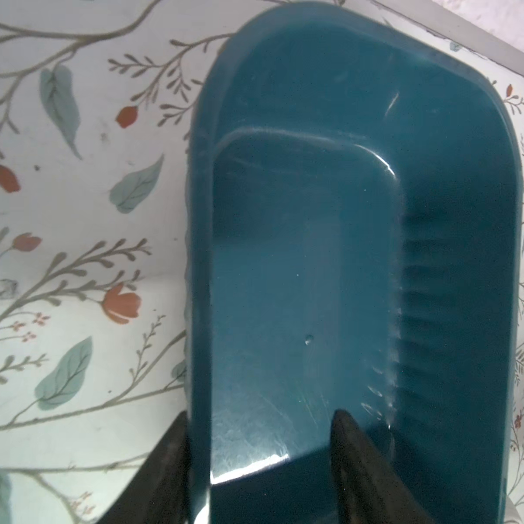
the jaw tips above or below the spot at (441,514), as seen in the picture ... above
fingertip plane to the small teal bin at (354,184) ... 10.5cm
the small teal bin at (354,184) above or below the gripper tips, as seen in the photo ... above
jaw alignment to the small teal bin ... right: 4.9cm and up: 4.8cm
